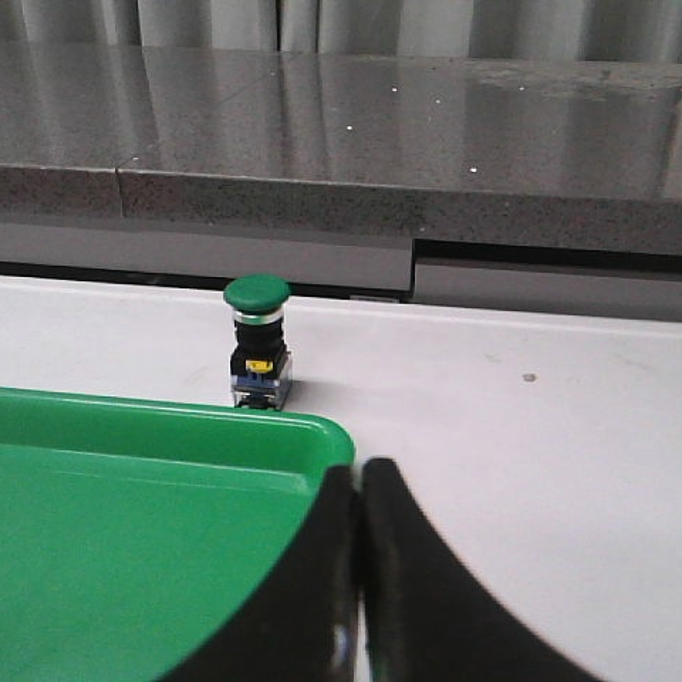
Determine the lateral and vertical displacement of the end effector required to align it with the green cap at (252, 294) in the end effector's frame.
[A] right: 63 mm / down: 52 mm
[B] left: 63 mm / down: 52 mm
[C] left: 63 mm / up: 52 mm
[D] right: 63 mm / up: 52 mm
B
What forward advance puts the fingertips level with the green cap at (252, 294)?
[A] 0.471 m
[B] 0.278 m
B
